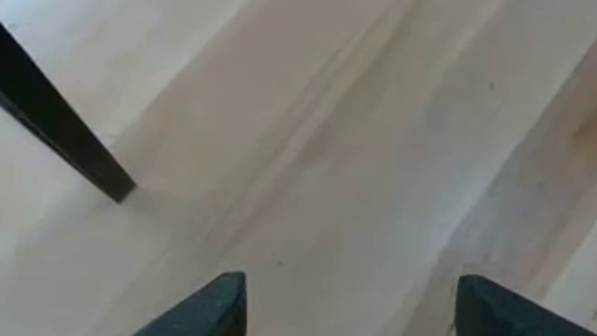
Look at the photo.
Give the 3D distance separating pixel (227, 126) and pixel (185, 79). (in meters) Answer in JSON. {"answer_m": 0.029}
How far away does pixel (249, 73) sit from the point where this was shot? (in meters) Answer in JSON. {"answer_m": 0.265}
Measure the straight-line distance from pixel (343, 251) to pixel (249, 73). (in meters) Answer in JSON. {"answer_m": 0.090}
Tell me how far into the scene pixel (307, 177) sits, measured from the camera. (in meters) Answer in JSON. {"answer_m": 0.250}
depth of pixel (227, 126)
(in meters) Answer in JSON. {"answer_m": 0.257}
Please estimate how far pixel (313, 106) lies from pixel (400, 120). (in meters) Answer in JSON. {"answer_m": 0.039}
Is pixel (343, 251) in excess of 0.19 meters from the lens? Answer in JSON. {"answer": true}
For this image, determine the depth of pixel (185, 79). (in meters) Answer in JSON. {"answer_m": 0.264}
